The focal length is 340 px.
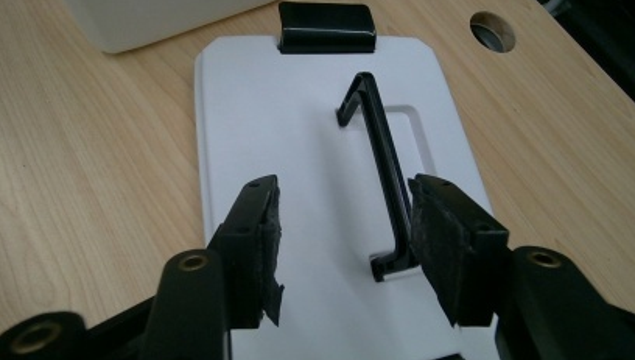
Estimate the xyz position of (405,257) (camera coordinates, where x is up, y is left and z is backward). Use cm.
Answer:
(-3.5, -4.0, -15.4)

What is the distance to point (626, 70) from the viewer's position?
1.388 m

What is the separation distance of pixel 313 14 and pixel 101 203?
0.178 meters

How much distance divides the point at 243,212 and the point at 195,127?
16.2 cm

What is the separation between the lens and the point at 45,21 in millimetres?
225

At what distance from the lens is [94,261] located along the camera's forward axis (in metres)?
0.186

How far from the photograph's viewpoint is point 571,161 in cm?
28.8

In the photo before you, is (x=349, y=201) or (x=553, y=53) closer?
(x=349, y=201)

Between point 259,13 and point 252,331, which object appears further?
point 259,13

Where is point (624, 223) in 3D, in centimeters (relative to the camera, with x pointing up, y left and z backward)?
(-3.6, -25.3, -27.7)

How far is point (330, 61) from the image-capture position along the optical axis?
0.762 feet

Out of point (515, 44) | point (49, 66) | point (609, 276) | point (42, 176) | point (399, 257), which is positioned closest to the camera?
point (399, 257)

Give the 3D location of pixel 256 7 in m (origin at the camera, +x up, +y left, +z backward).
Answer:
(0.135, 0.048, -0.261)

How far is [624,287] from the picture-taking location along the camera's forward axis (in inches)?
10.08

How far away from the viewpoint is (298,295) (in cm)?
17.6

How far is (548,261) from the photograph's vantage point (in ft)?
0.226

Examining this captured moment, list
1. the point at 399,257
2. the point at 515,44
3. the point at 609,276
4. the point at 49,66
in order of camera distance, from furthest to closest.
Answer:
the point at 515,44
the point at 609,276
the point at 49,66
the point at 399,257

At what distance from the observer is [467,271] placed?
74 millimetres

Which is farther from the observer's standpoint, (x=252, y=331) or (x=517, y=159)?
(x=517, y=159)

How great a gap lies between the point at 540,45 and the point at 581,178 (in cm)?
14.1

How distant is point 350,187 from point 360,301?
0.212ft

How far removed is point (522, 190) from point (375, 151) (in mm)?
165

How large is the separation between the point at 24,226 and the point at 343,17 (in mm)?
230
